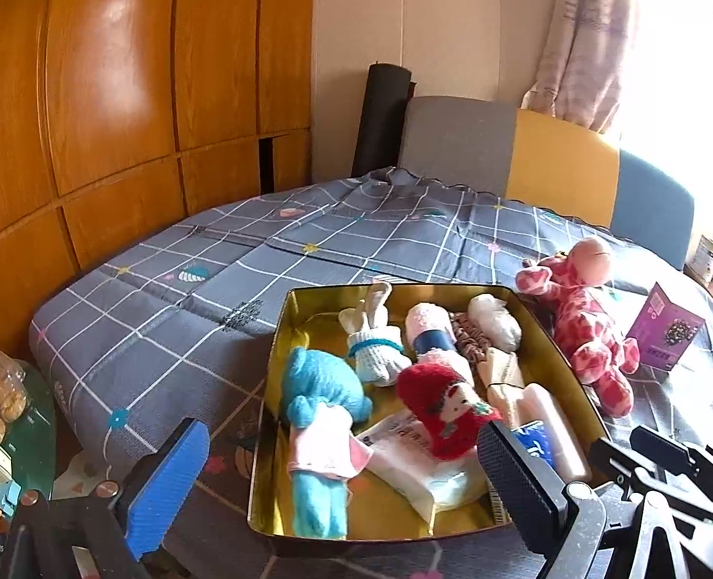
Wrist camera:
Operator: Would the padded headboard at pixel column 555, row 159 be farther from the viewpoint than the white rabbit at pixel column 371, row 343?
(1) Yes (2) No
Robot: (1) Yes
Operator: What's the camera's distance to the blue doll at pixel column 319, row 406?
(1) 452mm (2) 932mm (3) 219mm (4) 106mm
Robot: (3) 219mm
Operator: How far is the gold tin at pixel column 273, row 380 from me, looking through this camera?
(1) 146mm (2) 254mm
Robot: (2) 254mm
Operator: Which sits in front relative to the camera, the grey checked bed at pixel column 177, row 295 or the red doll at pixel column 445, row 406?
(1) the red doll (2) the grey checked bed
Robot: (1) the red doll
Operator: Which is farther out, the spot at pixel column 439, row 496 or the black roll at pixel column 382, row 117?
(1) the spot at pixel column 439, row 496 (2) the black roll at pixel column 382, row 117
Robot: (2) the black roll at pixel column 382, row 117
